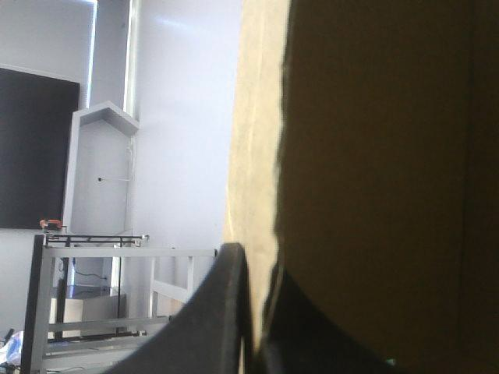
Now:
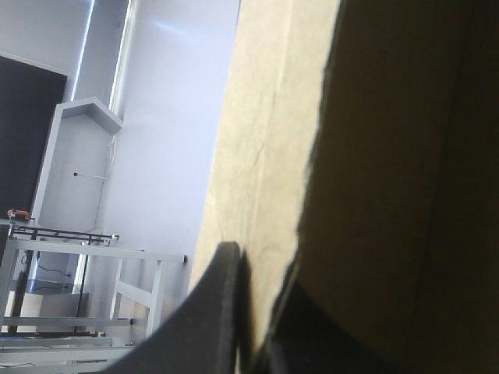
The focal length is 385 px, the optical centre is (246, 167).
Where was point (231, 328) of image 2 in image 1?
on the gripper
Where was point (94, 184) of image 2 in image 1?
[119, 187]
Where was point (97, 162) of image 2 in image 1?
[118, 165]
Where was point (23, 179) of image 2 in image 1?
[51, 189]
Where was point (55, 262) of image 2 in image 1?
[91, 267]
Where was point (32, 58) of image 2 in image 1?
[44, 69]
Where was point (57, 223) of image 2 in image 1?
[88, 228]
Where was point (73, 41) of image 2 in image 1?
[82, 48]
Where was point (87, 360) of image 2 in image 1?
hidden
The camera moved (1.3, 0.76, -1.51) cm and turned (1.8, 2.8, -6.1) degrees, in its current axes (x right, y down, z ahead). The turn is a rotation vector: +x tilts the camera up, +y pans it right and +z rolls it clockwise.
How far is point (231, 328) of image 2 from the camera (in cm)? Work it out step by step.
Same point in image 1: it moves with the camera, so can't triangulate
Depth ≈ 7.3 cm
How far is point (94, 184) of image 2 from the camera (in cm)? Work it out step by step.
Same point in image 1: (119, 187)
Lens distortion: small
Without the rotation = (119, 187) rotated by (-1.8, -2.8, 6.1) degrees = (95, 185)
Shift in x = 95 − 94 = 1 px, too small to triangulate
Depth ≈ 299.2 cm
